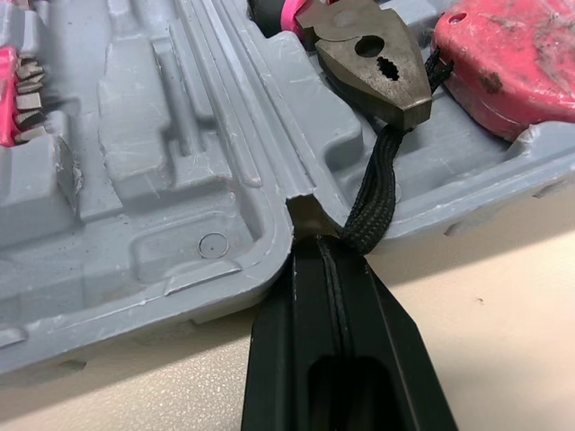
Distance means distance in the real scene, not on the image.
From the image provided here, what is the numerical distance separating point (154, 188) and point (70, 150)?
0.113 ft

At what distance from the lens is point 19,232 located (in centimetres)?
8.8

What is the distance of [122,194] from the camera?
0.302 feet

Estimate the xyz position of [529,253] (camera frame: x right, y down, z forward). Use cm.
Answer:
(6.6, 0.9, 9.1)

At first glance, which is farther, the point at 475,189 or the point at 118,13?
the point at 118,13

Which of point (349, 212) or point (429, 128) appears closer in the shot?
point (349, 212)

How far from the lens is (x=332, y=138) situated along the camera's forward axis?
0.091 m

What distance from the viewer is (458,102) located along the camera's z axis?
0.106 meters

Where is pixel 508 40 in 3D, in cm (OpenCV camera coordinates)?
(6.3, -5.0, 9.5)

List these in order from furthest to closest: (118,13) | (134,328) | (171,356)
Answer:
(118,13) > (171,356) > (134,328)

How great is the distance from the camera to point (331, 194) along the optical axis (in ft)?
0.267

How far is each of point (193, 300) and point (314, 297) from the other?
2.3 centimetres

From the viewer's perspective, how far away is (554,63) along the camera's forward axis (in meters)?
0.089

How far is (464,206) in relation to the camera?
0.076 m

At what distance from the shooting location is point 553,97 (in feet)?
0.273

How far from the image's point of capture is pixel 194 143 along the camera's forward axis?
0.100m

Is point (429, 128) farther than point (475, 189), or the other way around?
point (429, 128)

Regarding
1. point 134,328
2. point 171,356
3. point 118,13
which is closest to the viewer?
point 134,328

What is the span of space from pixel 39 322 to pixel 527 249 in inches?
4.57

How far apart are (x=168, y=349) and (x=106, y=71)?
8.9cm

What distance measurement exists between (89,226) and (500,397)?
0.110 metres

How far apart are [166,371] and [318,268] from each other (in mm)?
46

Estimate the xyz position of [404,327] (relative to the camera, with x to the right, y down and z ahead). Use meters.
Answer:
(0.022, 0.020, 0.064)
